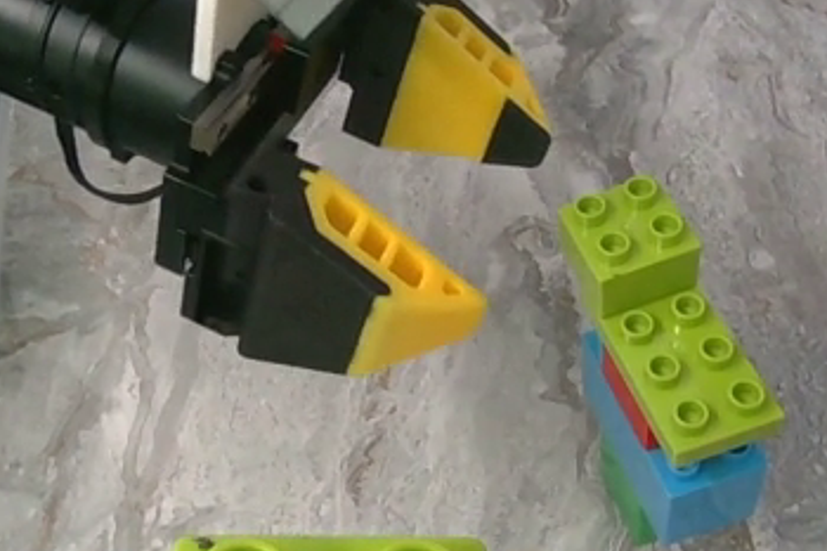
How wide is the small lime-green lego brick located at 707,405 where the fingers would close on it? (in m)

0.032 m

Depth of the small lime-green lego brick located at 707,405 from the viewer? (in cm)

25.1 cm

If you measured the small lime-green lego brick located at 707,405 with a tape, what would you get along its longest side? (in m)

0.049 m

